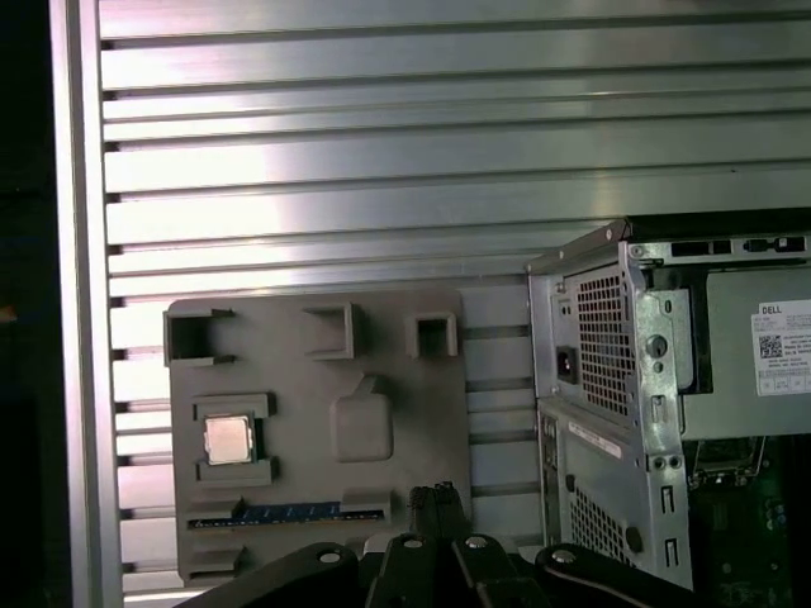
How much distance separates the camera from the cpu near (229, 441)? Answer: 35.7 centimeters, roughly.
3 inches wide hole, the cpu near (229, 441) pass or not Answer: yes
